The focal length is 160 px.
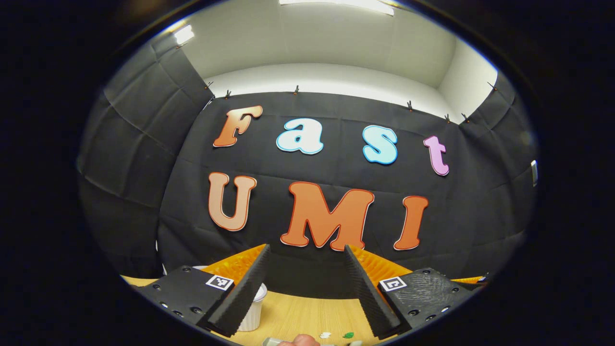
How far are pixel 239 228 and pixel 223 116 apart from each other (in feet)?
2.567

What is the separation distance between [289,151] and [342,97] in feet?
1.733

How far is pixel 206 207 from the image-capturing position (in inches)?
24.56

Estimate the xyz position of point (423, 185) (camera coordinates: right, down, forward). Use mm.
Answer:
(572, 58, 596)

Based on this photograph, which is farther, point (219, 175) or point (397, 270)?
point (219, 175)

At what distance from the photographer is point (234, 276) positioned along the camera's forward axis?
0.075 meters

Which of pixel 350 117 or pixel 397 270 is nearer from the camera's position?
pixel 397 270

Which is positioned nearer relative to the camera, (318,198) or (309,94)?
(318,198)

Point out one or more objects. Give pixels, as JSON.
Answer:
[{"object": "white scrap", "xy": [325, 335]}, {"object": "garbage bin", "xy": [252, 315]}]

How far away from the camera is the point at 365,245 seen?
1.772 feet

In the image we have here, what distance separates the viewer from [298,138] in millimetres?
719

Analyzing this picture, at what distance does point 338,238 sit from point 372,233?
14.9 cm

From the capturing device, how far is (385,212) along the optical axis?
0.572m

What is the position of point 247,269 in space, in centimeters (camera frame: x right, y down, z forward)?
(-4.4, 8.0, 8.8)

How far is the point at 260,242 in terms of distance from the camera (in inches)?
22.45

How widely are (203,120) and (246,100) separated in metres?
0.346

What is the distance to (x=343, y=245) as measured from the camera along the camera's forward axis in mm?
542

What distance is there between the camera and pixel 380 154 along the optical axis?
659mm
